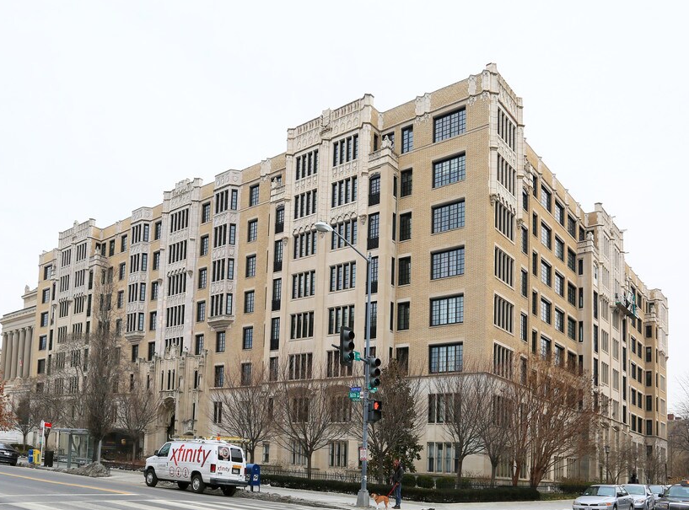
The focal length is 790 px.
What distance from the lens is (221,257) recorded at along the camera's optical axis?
69177 mm

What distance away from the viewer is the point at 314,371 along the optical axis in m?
54.1

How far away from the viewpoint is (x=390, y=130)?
5825 cm

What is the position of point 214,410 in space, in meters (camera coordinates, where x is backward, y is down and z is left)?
(-66.13, 13.14, 10.94)

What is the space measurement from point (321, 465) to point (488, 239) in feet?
65.6

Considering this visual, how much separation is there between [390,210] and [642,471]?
42.7m

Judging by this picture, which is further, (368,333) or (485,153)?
(485,153)

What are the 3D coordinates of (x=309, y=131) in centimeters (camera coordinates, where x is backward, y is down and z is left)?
(-6227, -974, 279)

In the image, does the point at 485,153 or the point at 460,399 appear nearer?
the point at 460,399

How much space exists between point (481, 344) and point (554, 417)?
21.7 ft

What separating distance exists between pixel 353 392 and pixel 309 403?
1378 cm

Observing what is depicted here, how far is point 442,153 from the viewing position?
54.3 m

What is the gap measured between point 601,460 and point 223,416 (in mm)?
31823

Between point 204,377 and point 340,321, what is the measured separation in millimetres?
17627

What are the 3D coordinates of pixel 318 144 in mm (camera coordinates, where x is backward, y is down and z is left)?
(-61032, -8505, 2017)

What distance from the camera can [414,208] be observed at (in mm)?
55102

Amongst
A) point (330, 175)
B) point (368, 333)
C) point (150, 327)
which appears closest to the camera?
point (368, 333)

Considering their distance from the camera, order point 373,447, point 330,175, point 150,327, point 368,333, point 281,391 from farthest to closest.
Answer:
1. point 150,327
2. point 330,175
3. point 281,391
4. point 373,447
5. point 368,333

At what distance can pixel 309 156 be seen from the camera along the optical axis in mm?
61942

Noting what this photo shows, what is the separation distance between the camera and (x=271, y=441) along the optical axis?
192 ft

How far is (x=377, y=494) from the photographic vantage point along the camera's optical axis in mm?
35846

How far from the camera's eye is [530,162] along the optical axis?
6256cm

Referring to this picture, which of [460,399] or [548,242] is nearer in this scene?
[460,399]
